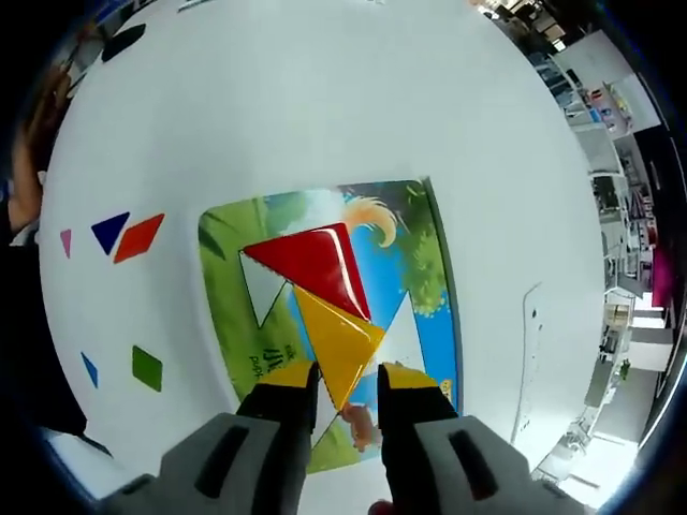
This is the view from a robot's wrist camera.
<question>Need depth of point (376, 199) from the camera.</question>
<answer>It's about 14 cm away.</answer>
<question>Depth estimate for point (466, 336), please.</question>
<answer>It's 18 cm away.</answer>
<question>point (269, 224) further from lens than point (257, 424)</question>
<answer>Yep.</answer>
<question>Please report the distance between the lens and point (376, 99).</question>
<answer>That's 17 cm.</answer>
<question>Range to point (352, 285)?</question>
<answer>Somewhere near 13 cm.</answer>
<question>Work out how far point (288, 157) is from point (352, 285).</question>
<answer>They're about 10 cm apart.</answer>
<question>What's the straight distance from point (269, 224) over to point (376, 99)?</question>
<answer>Straight line: 15 cm.</answer>
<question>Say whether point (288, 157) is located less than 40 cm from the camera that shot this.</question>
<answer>Yep.</answer>
